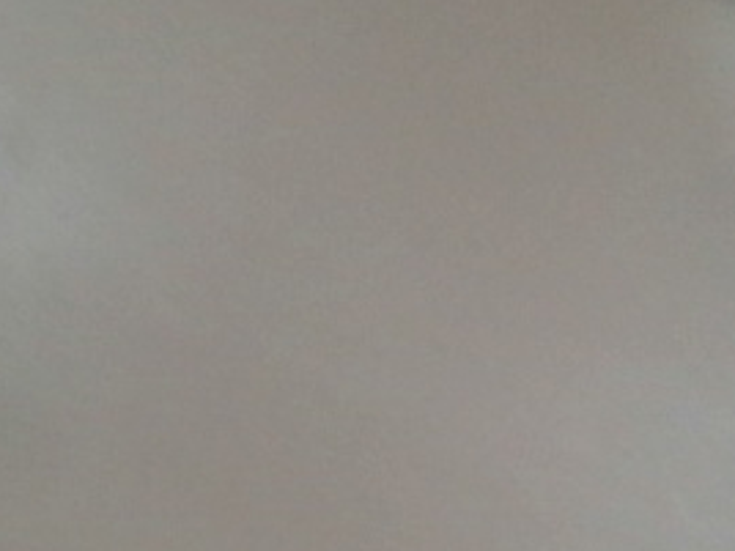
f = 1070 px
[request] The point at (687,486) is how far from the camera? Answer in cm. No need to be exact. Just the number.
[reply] 55
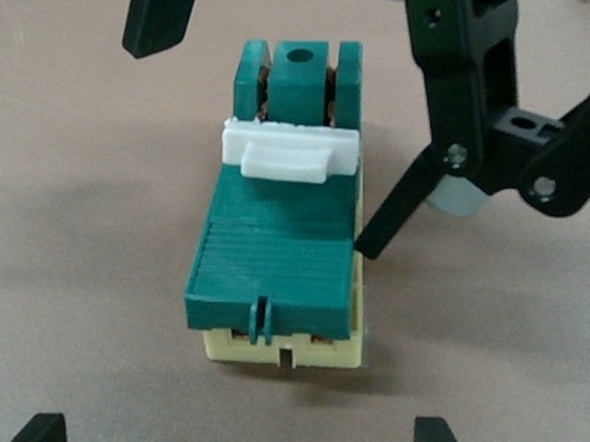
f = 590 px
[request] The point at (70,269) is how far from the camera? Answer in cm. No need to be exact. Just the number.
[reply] 19
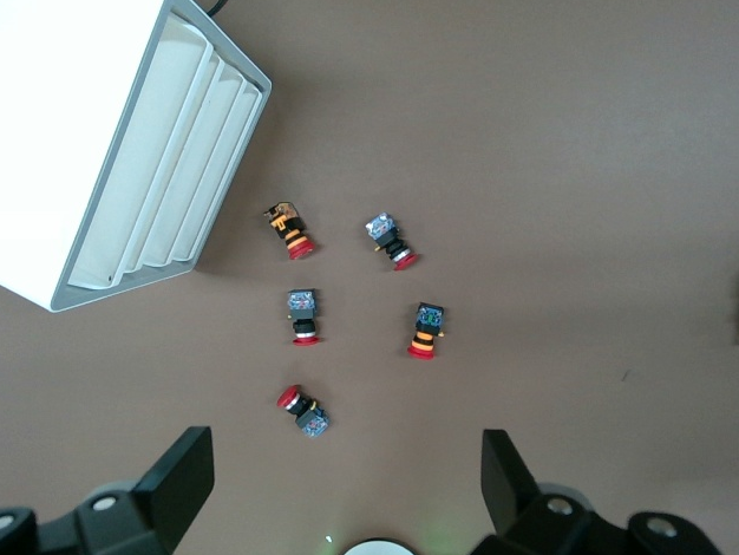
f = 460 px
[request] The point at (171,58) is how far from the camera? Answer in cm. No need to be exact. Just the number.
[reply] 39
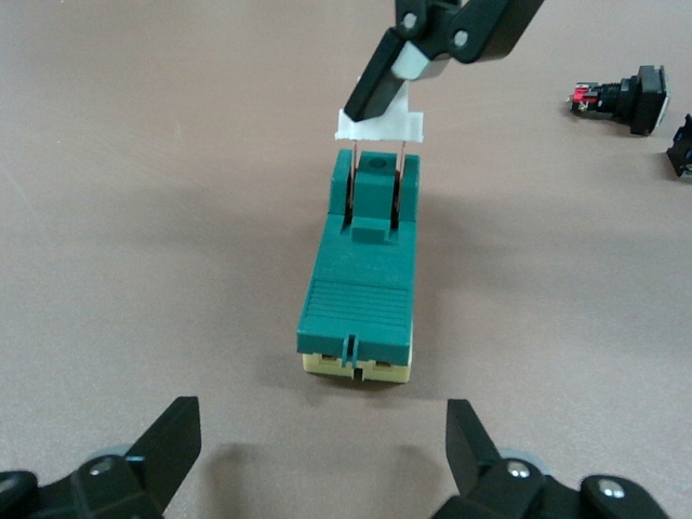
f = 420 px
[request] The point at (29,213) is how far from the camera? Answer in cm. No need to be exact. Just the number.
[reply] 25
